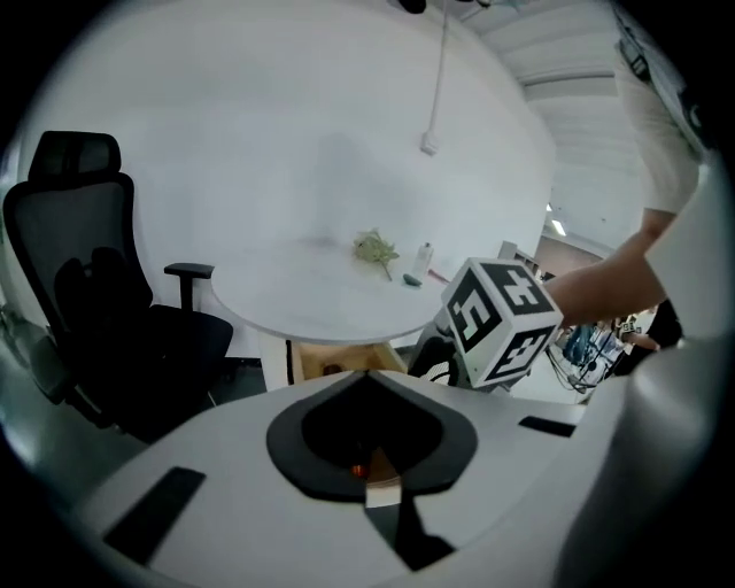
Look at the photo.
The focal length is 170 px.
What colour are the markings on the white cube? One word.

Black

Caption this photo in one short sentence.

A wide-angle view of a white room with a round-edged table, a black chair and a person's arm near a patterned cube.

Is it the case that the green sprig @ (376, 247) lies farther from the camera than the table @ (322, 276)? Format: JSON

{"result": true}

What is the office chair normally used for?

It is used for sitting on, usually while working at a desk.

